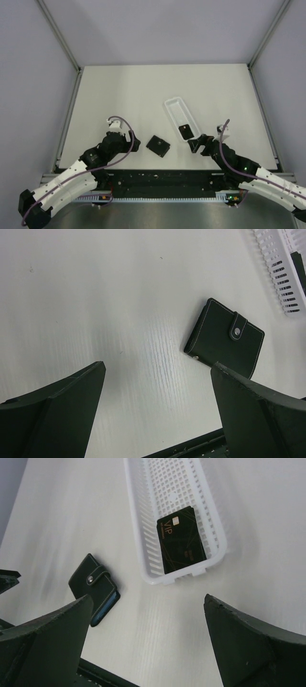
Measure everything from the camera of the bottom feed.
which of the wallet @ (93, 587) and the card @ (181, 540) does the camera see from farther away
The wallet is more distant.
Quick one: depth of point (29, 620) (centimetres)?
Looks like 41.9 cm.
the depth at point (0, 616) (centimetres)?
About 50.3 cm.
